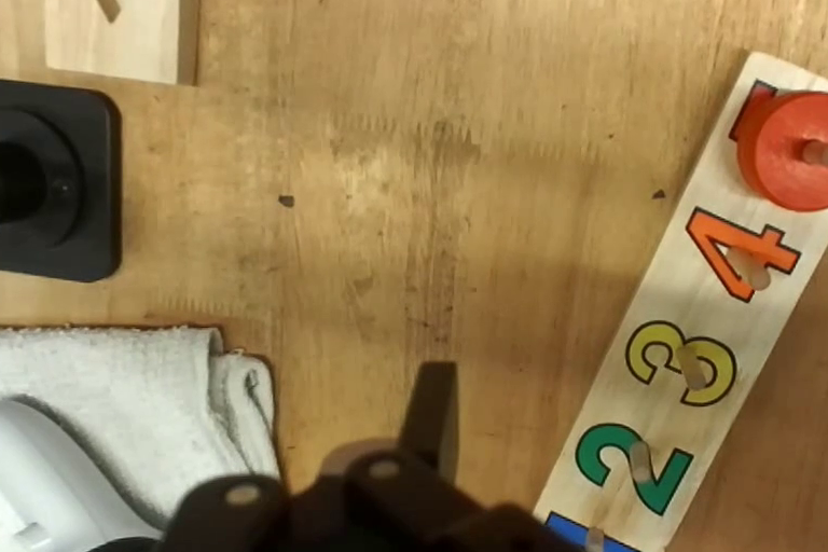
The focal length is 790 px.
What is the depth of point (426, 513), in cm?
10.3
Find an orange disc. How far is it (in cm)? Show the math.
Position in the image: (800, 119)
Endpoints: (800, 91), (809, 211)
Apparent size = √((809 - 800)² + (211 - 91)²) = 120 px
Actual size ≈ 3.8 cm
Depth = focal length · actual size / apparent size = 790 · 3.8 / 120 = 25.0 cm
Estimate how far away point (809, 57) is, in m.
0.28
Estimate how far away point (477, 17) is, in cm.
28.5
